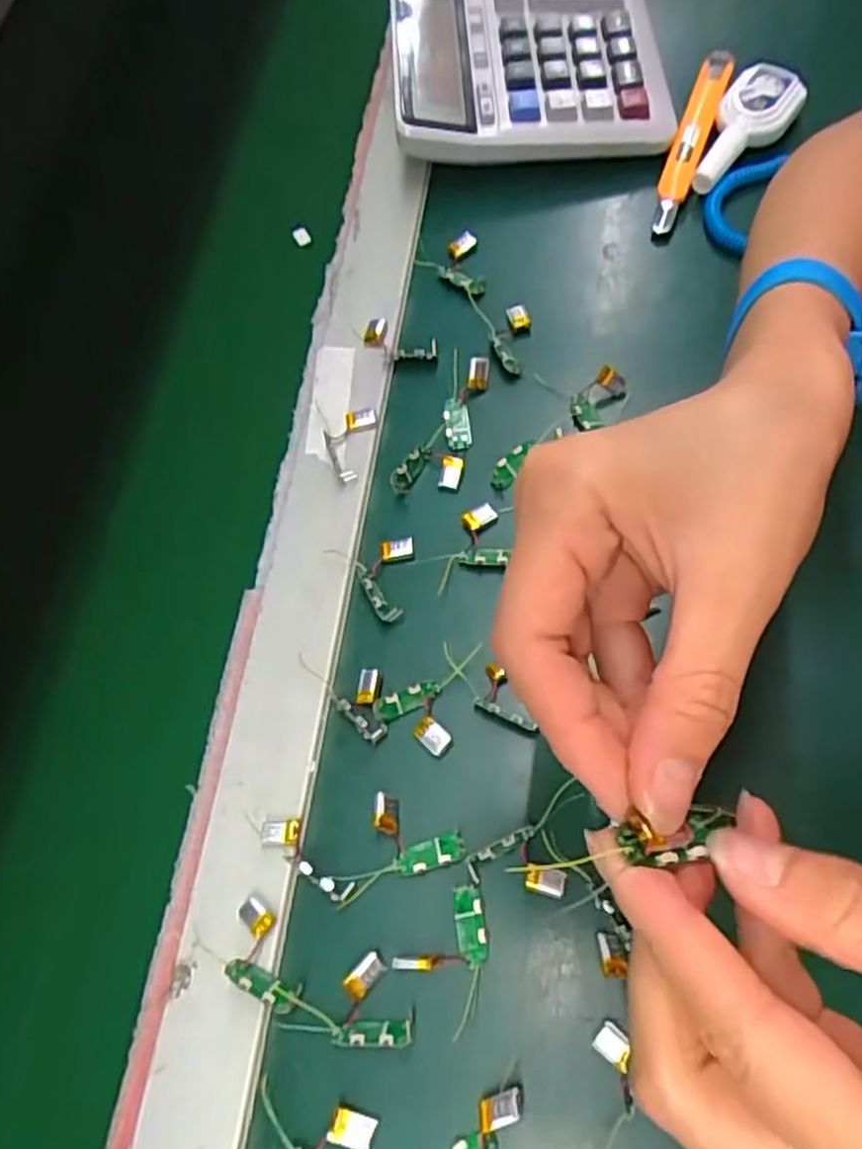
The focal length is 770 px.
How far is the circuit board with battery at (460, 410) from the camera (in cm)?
37.8
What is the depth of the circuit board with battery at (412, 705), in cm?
31.7
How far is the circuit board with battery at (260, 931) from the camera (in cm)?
28.7
